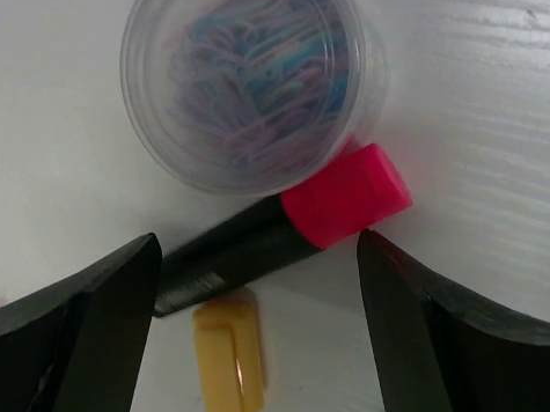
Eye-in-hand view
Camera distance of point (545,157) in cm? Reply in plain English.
Point (545,157) is at a depth of 13.3 cm.

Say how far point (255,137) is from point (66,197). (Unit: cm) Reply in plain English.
Going straight from point (255,137) to point (66,197) covers 10.9 cm.

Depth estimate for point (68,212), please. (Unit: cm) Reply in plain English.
From the viewpoint of this photo, point (68,212) is 18.9 cm away.

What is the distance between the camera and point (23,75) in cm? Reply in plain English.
Relative to the camera, point (23,75) sits at a depth of 18.1 cm.

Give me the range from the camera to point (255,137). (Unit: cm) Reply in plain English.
In this image, the depth of point (255,137) is roughly 11.5 cm.

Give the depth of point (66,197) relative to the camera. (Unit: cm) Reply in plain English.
The z-distance from the camera to point (66,197) is 18.8 cm.

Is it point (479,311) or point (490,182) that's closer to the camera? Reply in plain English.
Out of point (479,311) and point (490,182), closest to the camera is point (479,311).

